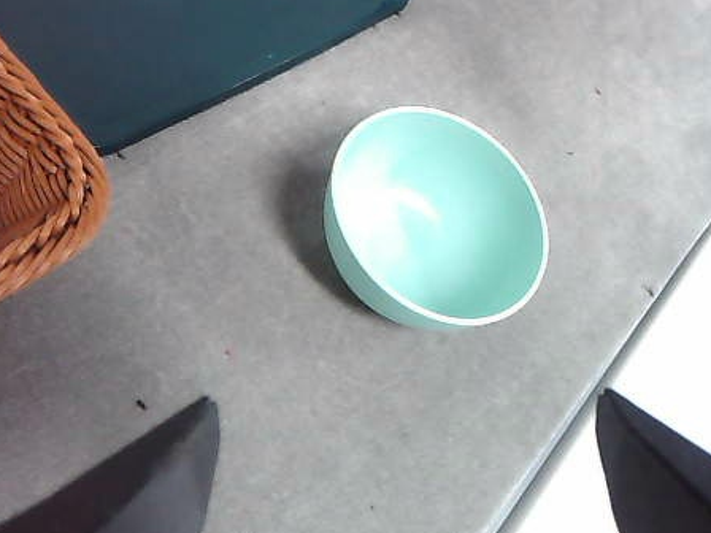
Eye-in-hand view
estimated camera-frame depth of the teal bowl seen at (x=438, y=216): 415 millimeters.
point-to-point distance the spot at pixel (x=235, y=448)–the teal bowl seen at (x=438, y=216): 173 millimeters.
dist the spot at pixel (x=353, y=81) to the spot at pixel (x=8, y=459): 271 millimeters.
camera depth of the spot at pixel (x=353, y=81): 437 millimeters.
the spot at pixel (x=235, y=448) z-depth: 325 millimeters.
